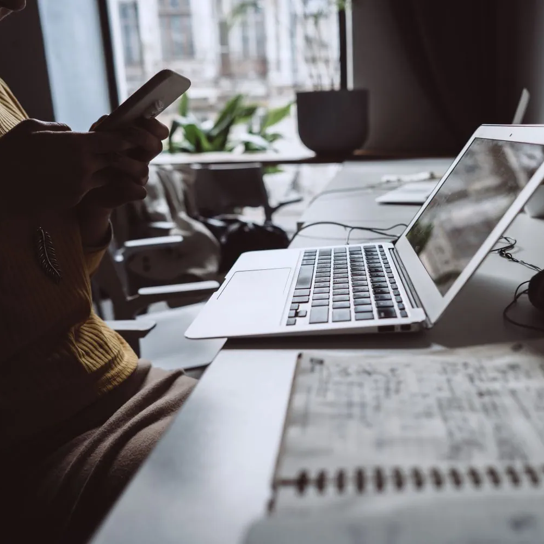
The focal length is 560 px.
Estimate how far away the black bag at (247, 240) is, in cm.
229.7
